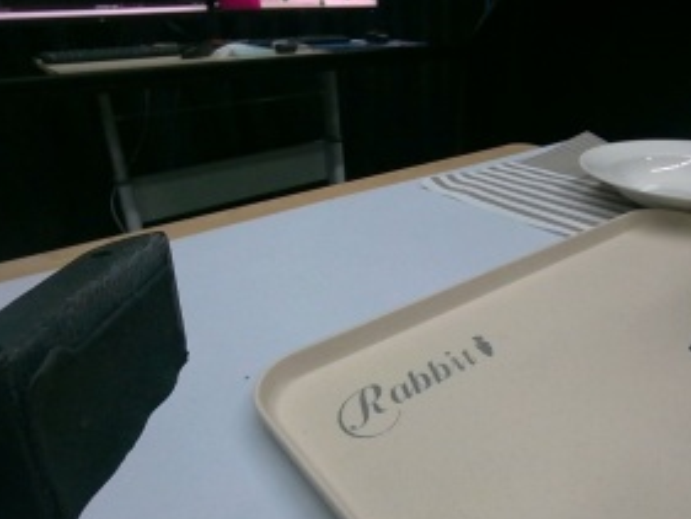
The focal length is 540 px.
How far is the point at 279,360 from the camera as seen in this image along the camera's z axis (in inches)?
11.17

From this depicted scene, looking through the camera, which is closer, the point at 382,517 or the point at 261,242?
the point at 382,517

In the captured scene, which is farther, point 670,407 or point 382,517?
point 670,407

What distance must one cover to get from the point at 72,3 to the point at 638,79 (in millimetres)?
1455

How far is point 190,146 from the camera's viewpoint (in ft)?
6.372

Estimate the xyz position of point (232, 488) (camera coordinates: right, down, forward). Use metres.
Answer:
(-0.047, 0.096, 0.228)

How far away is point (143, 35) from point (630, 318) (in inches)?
67.27

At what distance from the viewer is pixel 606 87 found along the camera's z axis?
101.4 cm

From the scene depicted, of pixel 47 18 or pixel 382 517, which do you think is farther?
pixel 47 18

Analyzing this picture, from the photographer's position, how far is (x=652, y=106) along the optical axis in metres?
0.899

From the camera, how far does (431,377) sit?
278mm

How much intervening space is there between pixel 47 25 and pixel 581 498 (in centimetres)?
179.8

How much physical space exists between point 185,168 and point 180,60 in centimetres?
49.9

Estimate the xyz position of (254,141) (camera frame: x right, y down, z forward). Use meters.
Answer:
(-0.332, -0.438, 2.045)

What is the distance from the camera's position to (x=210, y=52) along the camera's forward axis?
1.467 meters

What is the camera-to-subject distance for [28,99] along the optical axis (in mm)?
1157

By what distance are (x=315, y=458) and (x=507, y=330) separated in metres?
0.141

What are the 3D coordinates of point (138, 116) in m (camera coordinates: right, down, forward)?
(-0.669, -0.466, 1.836)

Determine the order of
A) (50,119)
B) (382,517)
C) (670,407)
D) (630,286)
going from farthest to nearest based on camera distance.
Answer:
(50,119)
(630,286)
(670,407)
(382,517)

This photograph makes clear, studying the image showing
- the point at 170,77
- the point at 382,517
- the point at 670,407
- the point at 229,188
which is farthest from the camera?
the point at 229,188

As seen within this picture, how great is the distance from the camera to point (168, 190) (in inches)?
71.85

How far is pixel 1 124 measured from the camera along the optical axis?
1640 mm

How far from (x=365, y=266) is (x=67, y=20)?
5.009 ft
